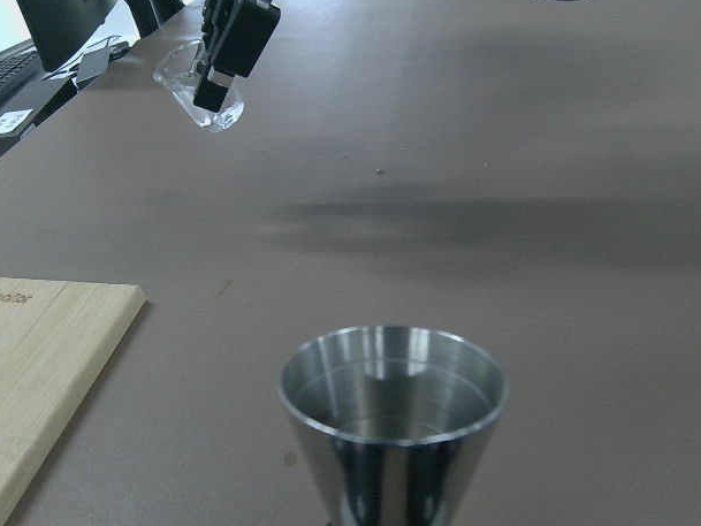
<question>In terms of distance to the camera, which is greater: the point at x=421, y=13 or the point at x=38, y=402?
(a) the point at x=421, y=13
(b) the point at x=38, y=402</question>
<answer>a</answer>
<question>Let me know the depth of the point at x=226, y=483.
(a) 15.9 cm
(b) 30.5 cm
(c) 8.3 cm
(d) 58.5 cm</question>
<answer>b</answer>
<question>For my depth test, please say which of the point at x=679, y=5 and the point at x=242, y=134 is the farther object.
(a) the point at x=242, y=134
(b) the point at x=679, y=5</question>
<answer>b</answer>
<question>For this image, determine the depth of the point at x=142, y=128.
(a) 140.8 cm
(b) 15.7 cm
(c) 67.8 cm
(d) 32.7 cm</question>
<answer>c</answer>
<question>How far does the point at x=290, y=111 sit from the point at x=142, y=128?
(a) 19.1 cm
(b) 28.5 cm</question>
<answer>a</answer>
<question>What's the depth of the point at x=290, y=111 in this frame?
(a) 67.3 cm
(b) 36.0 cm
(c) 125.7 cm
(d) 234.9 cm</question>
<answer>a</answer>
